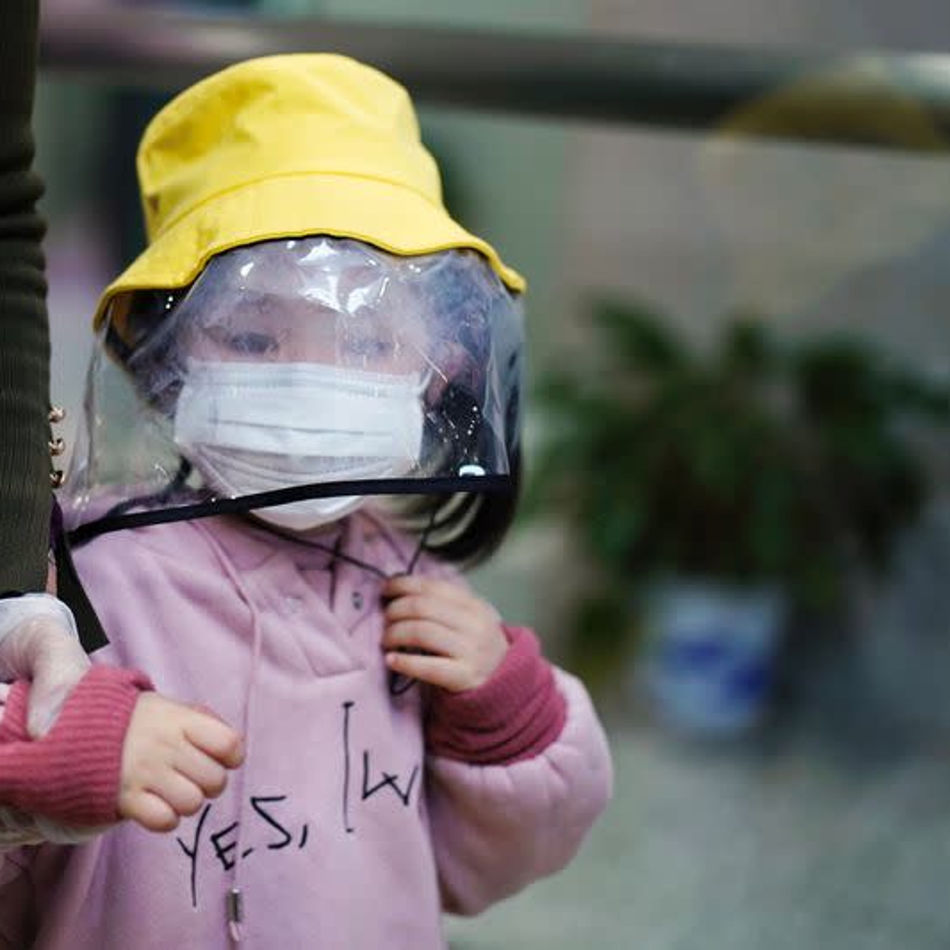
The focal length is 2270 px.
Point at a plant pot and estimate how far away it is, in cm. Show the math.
Position in the image: (712, 653)
Edges: (701, 733), (720, 583)
Size in the image = √((720 − 701)² + (733 − 583)²) = 151 px
Real size ≈ 20.0 cm
Distance = focal length × real size / size in the image = 2270 × 20.0 / 151 = 300.7 cm
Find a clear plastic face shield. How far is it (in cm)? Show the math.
Position in the image: (300, 387)
Edges: (82, 434), (521, 344)
Size in the image = √((521 − 82)² + (434 − 344)²) = 448 px
Real size ≈ 25.5 cm
Distance = focal length × real size / size in the image = 2270 × 25.5 / 448 = 129.2 cm
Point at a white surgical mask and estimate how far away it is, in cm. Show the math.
Position in the image: (298, 432)
Edges: (175, 426), (421, 435)
Size in the image = √((421 − 175)² + (435 − 426)²) = 246 px
Real size ≈ 13.8 cm
Distance = focal length × real size / size in the image = 2270 × 13.8 / 246 = 127.3 cm
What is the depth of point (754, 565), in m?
2.945
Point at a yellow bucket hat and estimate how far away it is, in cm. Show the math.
Position in the image: (287, 171)
Edges: (141, 186), (430, 157)
Size in the image = √((430 − 141)² + (186 − 157)²) = 290 px
Real size ≈ 16.9 cm
Distance = focal length × real size / size in the image = 2270 × 16.9 / 290 = 132.3 cm
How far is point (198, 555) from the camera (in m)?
1.316
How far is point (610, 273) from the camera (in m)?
3.184
